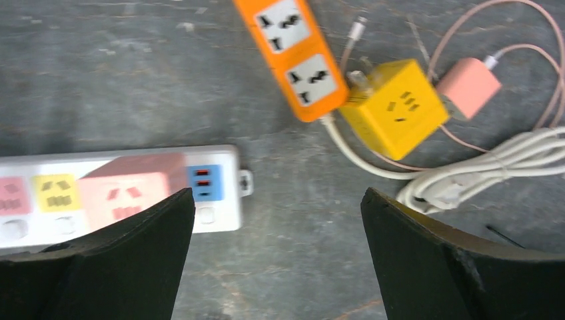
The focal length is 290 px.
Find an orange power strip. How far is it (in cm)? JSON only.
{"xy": [279, 20], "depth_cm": 22.8}
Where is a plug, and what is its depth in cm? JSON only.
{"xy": [393, 117], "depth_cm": 22.6}
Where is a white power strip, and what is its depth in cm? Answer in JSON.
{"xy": [34, 228], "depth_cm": 25.2}
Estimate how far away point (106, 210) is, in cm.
19.4
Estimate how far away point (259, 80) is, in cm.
26.8
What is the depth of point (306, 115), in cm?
25.0
